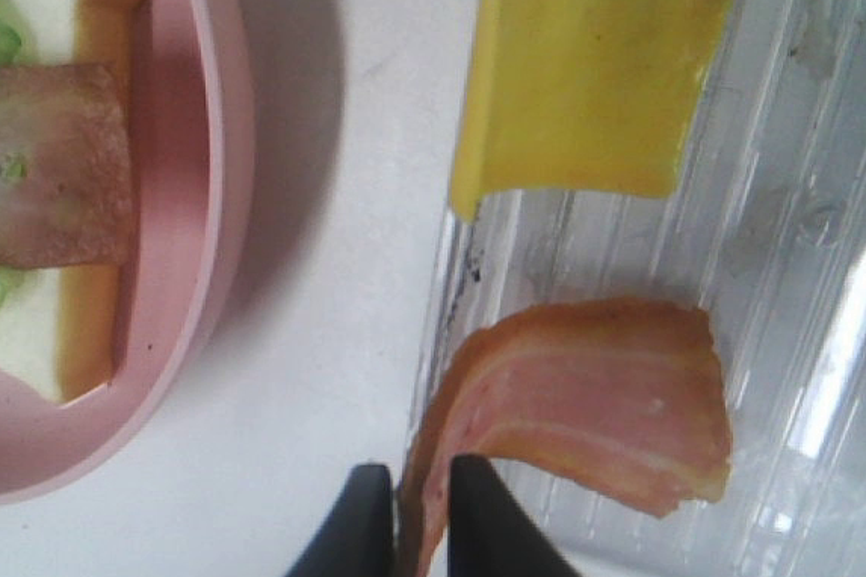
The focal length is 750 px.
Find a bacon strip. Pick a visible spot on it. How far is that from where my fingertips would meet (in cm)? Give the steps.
Where the fingertips would meet: at (408, 515), depth ≈ 12.0 cm
Bacon strip: at (24, 142), depth ≈ 15.6 cm
Ahead = object depth − fingertip depth = 15.6 − 12.0 = 3.6 cm
Right of the fingertips ≈ -7.9 cm
Down from the fingertips ≈ -6.7 cm
Total distance = √(ahead² + right² + down²) = √(3.6² + (-7.9)² + (-6.7)²) = 11.0 cm
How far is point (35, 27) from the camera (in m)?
0.157
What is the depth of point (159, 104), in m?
0.174
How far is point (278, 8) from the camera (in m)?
0.168
